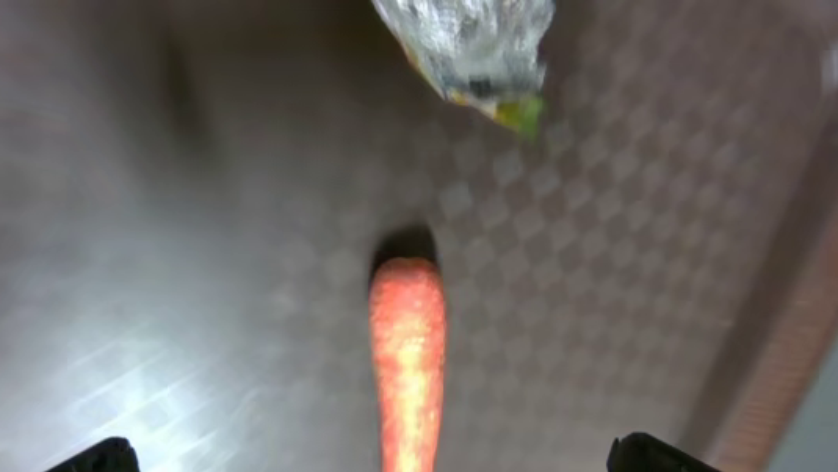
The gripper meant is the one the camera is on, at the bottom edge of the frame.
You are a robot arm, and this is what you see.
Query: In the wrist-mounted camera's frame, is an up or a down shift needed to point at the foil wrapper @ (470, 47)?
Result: Up.
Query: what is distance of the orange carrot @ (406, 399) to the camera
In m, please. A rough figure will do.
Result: 0.18 m.
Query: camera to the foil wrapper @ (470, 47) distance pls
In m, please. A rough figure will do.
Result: 0.13 m.
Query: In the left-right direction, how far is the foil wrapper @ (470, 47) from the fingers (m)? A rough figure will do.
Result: 0.03 m to the right.
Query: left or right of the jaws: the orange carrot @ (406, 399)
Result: Right.
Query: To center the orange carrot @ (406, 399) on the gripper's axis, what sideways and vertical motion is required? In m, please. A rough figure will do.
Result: 0.01 m to the right; 0.05 m down.
